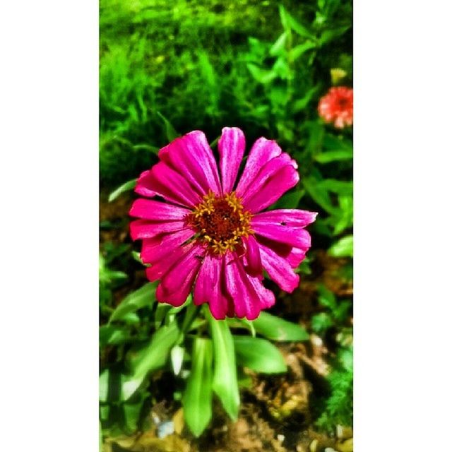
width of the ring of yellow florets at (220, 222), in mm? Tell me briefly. The ring of yellow florets at (220, 222) is approximately 21 millimetres in width.
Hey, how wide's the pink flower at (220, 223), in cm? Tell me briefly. To fit around the pink flower at (220, 223), the fingers should spread 6 centimetres.
